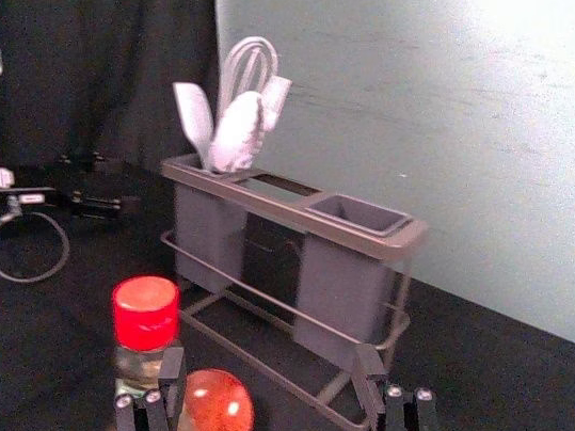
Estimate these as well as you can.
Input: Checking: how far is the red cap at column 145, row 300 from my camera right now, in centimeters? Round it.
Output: 20 centimeters, roughly.
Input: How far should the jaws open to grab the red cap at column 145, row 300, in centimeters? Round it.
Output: About 3 centimeters.
